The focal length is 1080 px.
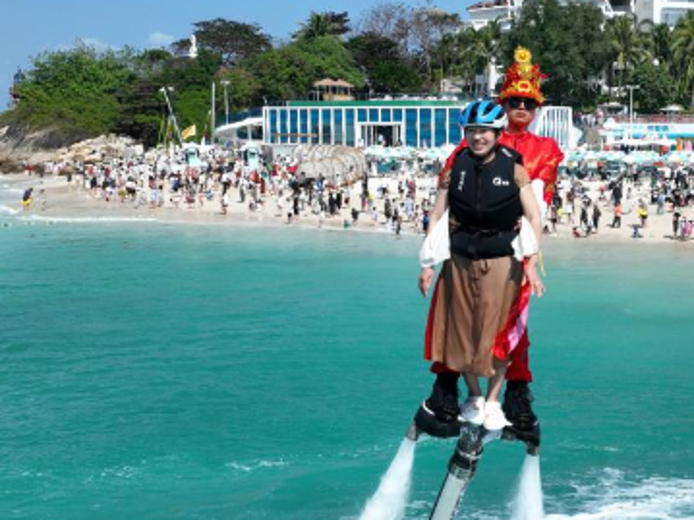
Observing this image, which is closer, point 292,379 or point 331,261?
point 292,379

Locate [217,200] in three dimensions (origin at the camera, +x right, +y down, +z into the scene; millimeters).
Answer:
(-8124, -3859, 70592)

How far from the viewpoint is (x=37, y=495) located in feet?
55.7

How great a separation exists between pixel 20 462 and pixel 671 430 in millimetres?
11130

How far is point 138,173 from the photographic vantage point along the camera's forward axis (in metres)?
80.7

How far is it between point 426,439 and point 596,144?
60.6m

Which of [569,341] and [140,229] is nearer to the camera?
[569,341]

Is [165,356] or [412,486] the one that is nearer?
[412,486]

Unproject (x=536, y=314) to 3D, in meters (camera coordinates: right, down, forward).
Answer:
(5.42, 1.55, 30.38)

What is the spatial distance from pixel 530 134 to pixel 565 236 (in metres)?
45.1

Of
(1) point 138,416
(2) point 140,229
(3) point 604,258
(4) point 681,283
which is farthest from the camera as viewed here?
(2) point 140,229

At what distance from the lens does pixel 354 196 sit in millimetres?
66428

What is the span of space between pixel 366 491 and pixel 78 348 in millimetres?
13632

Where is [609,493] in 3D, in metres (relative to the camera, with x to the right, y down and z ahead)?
(3.93, 3.50, 15.80)

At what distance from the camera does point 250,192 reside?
225 feet

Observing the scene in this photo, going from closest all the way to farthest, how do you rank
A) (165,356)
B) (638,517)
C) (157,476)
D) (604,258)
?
1. (638,517)
2. (157,476)
3. (165,356)
4. (604,258)

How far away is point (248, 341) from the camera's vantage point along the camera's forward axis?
91.9ft

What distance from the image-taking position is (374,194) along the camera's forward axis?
214 feet

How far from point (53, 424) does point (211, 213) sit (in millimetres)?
43127

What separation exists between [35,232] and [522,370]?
54.5 m

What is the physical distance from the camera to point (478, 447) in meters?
4.48

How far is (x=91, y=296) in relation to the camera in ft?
118

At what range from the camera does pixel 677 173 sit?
5903 centimetres
